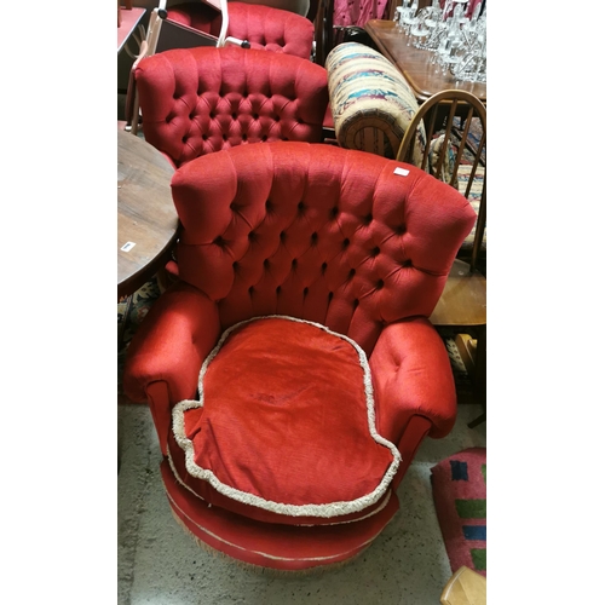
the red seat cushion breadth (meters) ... 0.47
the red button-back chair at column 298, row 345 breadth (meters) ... 0.69
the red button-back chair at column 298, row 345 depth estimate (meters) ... 1.84
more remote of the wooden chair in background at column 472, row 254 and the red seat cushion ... wooden chair in background
